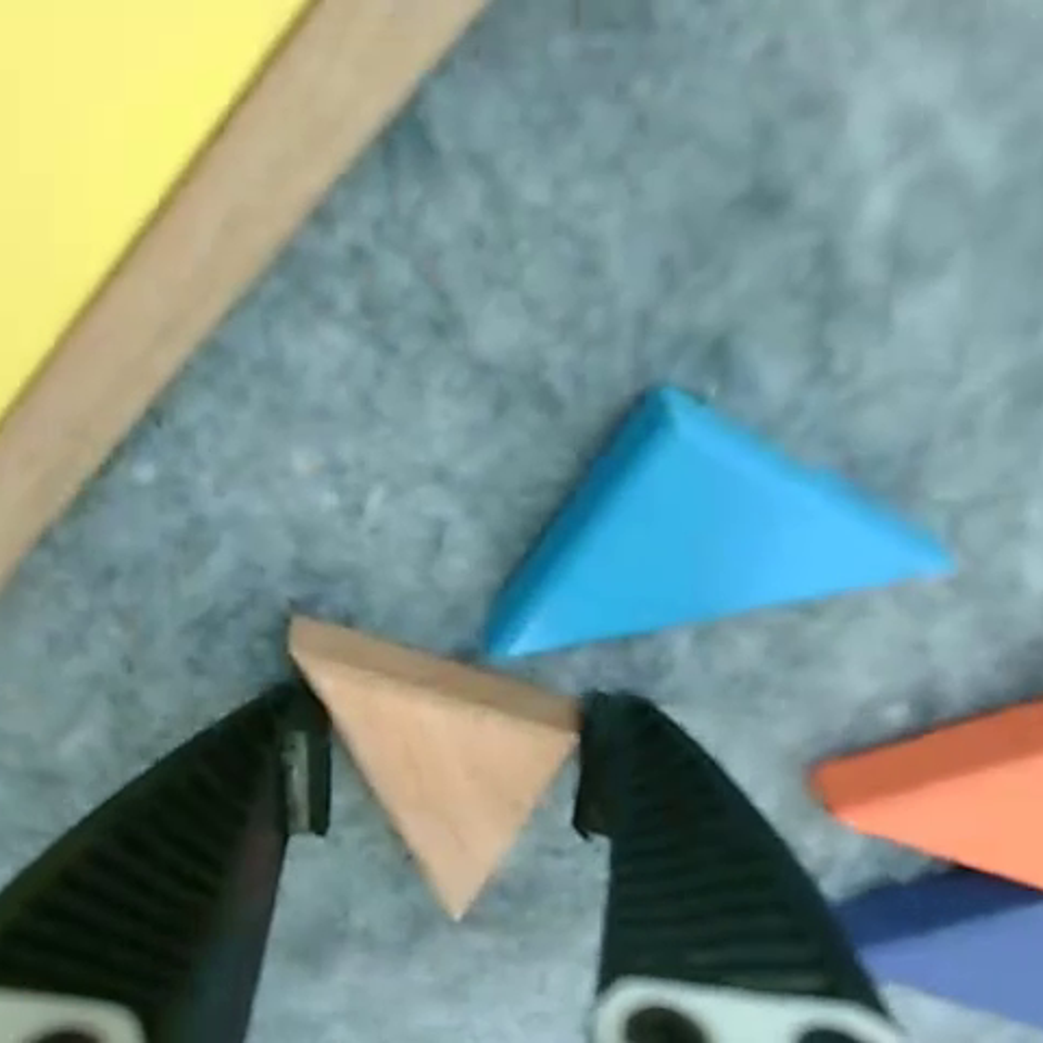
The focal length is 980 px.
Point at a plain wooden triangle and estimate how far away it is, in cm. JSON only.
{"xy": [437, 750], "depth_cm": 11.1}
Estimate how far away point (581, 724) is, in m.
0.112
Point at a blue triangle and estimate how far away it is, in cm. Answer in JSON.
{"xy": [694, 533], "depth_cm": 9.5}
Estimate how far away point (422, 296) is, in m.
0.094
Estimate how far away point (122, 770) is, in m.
0.124
